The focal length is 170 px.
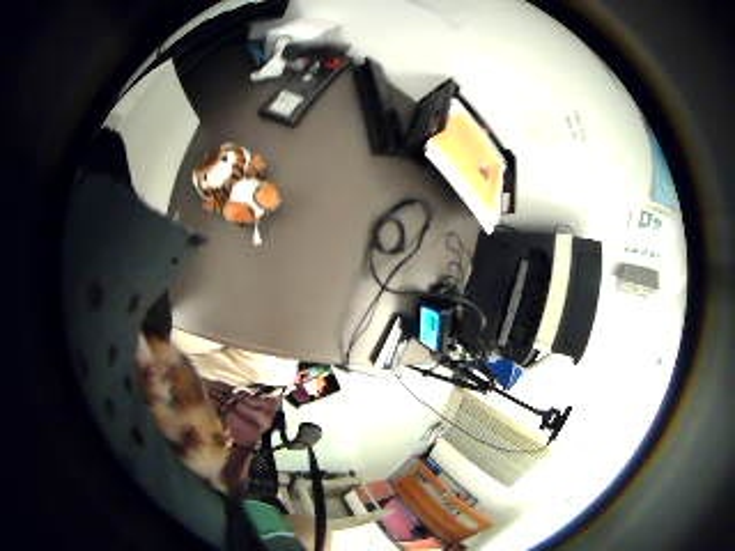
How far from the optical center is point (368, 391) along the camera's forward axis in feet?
4.541

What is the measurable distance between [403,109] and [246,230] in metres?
0.484

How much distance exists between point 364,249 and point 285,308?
19.7cm

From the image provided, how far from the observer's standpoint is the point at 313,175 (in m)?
0.300

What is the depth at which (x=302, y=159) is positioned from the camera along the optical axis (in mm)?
286

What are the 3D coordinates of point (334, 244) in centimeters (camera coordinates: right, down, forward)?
(-7.6, -4.1, 33.5)

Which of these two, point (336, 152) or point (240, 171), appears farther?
point (336, 152)

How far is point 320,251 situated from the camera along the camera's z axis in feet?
1.061

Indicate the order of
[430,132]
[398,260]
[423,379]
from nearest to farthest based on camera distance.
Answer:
[430,132]
[398,260]
[423,379]

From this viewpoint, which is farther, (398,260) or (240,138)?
(398,260)

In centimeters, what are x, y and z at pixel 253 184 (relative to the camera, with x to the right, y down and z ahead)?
(-17.5, -11.8, 20.7)

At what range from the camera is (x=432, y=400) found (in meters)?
1.851

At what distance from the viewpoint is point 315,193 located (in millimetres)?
307

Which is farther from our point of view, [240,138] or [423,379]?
[423,379]

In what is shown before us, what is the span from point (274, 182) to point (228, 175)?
0.093m

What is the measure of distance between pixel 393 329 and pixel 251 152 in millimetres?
487

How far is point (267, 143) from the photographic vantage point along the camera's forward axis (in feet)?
0.822

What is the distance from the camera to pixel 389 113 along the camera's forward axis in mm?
316

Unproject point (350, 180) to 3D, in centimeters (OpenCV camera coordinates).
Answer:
(-4.7, -17.6, 33.3)

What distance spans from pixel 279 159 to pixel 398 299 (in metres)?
0.400

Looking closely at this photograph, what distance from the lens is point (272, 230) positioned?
280mm

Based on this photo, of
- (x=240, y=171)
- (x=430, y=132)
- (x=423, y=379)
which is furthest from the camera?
(x=423, y=379)

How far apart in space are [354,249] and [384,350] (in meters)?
0.253
